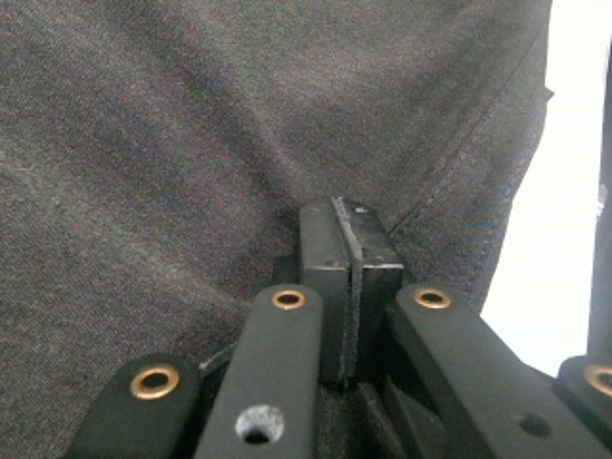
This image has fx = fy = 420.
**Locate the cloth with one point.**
column 125, row 144

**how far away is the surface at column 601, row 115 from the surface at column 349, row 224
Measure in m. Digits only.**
0.190

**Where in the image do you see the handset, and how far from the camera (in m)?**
can't see any handset

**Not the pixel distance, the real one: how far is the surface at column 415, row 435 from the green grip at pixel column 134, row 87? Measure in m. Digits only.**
green grip not visible

